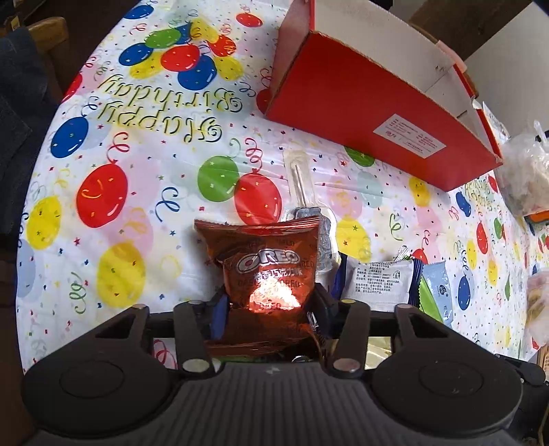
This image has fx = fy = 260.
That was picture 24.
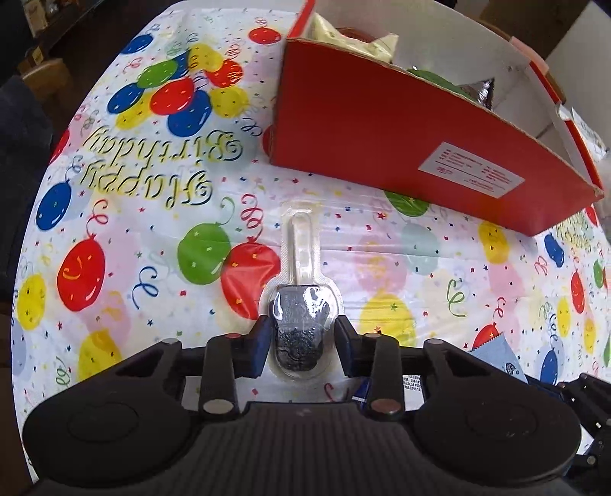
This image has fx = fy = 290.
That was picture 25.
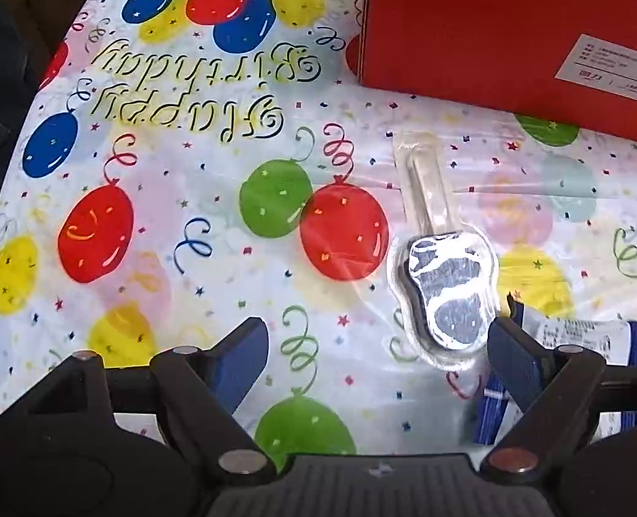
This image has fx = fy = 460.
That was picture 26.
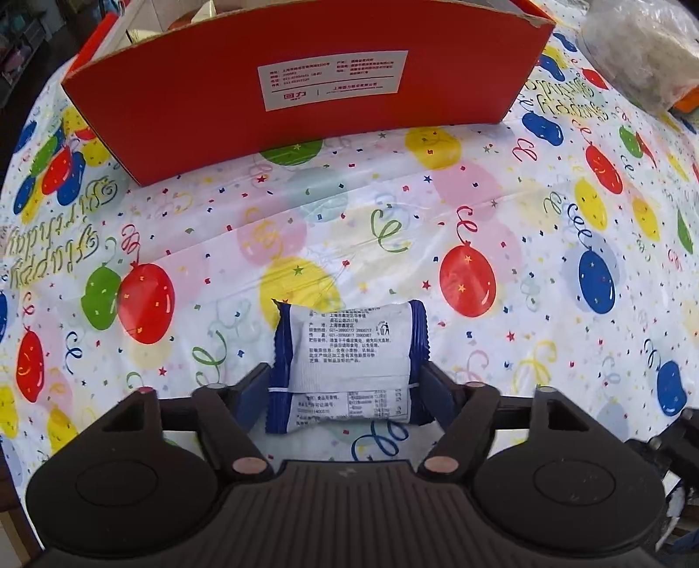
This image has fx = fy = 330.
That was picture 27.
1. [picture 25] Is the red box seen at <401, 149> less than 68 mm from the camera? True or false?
false
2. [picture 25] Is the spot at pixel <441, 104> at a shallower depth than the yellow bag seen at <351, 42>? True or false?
true
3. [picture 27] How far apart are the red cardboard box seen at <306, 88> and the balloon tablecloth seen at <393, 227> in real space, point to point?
about 97 mm
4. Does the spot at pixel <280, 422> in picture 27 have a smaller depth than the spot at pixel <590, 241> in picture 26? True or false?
true
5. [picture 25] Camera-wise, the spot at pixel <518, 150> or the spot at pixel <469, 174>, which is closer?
the spot at pixel <518, 150>
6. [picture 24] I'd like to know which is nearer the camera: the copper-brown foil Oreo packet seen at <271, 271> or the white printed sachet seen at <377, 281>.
the copper-brown foil Oreo packet
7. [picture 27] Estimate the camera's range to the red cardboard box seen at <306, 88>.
about 156 mm
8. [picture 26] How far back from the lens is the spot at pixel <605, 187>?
about 219 mm
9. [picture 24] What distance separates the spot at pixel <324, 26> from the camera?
about 287 mm
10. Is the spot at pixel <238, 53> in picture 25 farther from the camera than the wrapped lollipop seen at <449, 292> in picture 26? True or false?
true
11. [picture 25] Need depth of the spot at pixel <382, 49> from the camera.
about 176 mm
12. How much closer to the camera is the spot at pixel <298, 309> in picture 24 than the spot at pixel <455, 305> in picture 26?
64 mm
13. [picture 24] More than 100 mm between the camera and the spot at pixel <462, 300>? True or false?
true
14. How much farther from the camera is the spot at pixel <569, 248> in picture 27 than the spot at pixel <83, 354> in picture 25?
50 mm
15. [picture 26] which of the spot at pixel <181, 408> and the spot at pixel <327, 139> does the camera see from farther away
the spot at pixel <327, 139>
